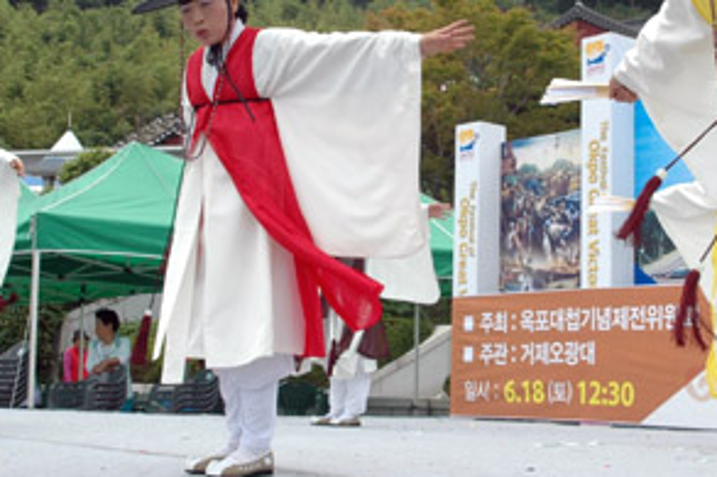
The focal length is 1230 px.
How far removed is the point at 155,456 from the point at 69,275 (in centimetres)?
848

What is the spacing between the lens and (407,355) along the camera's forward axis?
15.6m

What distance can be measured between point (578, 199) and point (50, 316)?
29.2ft

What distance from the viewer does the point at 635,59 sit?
11.2ft

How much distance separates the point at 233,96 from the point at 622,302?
560cm

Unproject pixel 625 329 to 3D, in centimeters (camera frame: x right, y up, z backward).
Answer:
(202, -69, -922)

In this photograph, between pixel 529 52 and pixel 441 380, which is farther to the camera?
pixel 529 52

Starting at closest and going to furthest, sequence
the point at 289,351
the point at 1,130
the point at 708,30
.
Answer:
the point at 708,30, the point at 289,351, the point at 1,130

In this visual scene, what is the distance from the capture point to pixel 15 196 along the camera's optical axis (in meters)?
7.19

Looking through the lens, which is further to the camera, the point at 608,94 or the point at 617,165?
the point at 617,165

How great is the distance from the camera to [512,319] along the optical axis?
10.3 m

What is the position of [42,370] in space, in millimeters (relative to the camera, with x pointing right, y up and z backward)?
(-4327, -1813, -17458)

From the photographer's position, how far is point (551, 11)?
37403 millimetres

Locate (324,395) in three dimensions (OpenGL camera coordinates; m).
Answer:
(-0.35, -1.66, -13.17)

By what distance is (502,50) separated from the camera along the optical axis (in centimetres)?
2475

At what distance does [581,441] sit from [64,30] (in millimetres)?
42697

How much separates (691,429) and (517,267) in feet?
17.0

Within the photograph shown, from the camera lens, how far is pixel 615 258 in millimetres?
11938

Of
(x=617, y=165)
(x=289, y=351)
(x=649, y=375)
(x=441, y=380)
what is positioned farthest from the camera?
(x=441, y=380)

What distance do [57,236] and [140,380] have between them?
6.54 m

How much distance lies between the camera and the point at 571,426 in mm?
8979

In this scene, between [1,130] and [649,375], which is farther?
[1,130]

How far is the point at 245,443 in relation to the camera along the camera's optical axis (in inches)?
167
